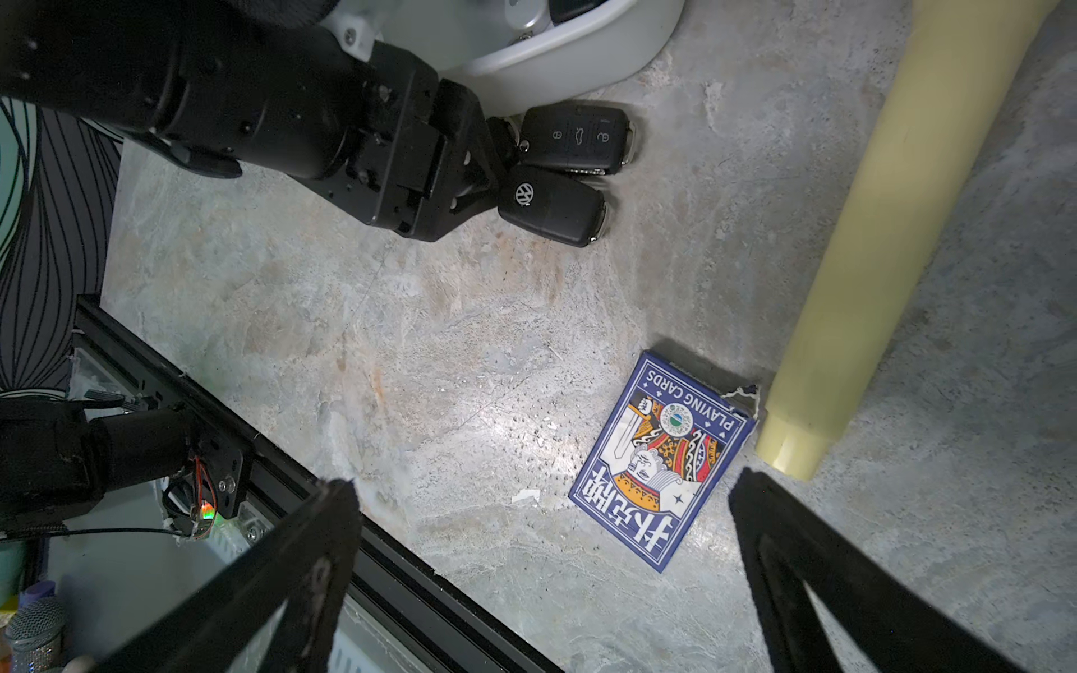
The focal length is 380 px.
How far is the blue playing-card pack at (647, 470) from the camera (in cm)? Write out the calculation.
Real size ≈ 8.6 cm
Opposite edges: (610, 532), (701, 384)
Size in pixels = √((701 - 610)² + (532 - 384)²) = 174 px
Distance from the camera = focal length · real size / size in pixels = 380 · 8.6 / 174 = 18.8 cm
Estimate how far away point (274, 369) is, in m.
0.34
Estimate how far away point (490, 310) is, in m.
0.26
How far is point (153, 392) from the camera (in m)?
0.41
